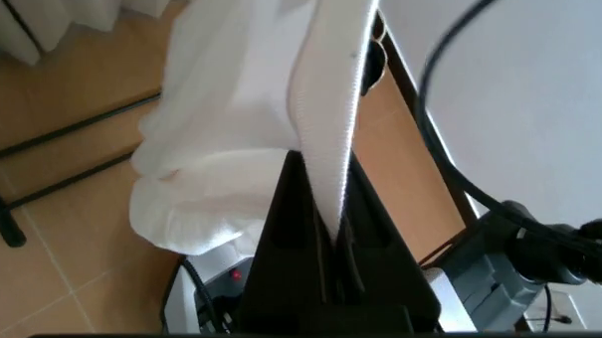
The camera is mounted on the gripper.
From the camera's viewpoint, the closer of point column 126, row 302 and point column 386, row 171 is point column 126, row 302.
In this image, the depth of point column 58, row 279 is roughly 3.3 ft.
From point column 472, row 89 to point column 386, row 171 it is 1.7 ft.
